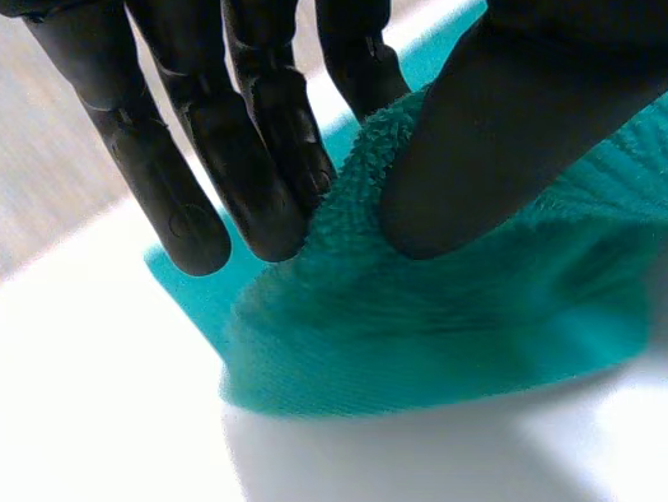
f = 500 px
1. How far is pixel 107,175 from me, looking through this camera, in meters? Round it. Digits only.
0.57
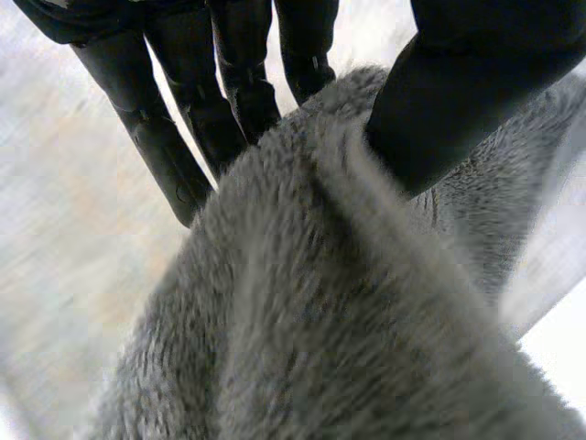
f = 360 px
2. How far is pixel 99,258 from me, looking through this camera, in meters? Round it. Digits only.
0.55
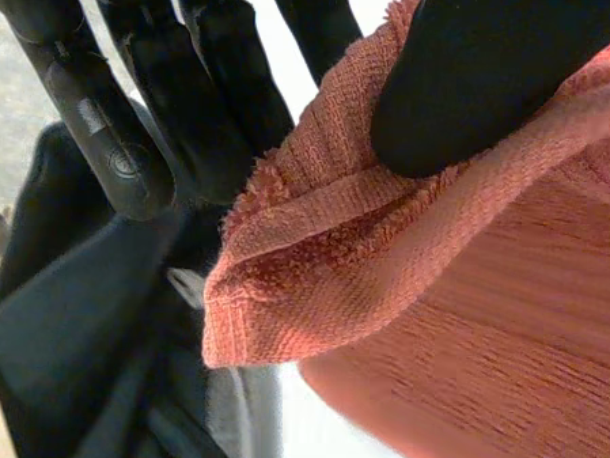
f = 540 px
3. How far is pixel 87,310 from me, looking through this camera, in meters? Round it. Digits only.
0.17
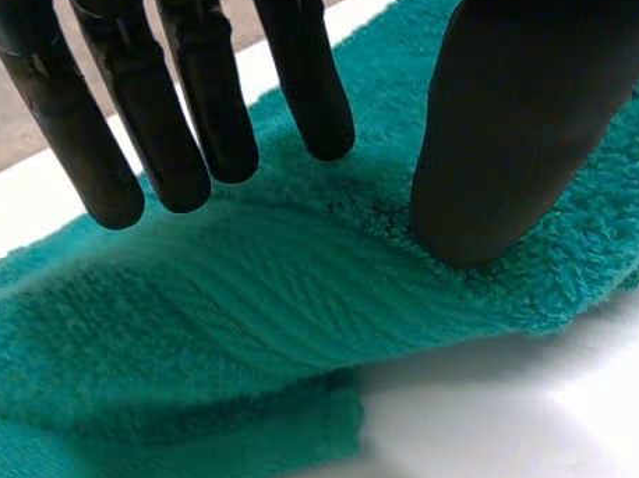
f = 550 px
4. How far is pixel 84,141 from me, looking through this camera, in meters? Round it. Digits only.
0.12
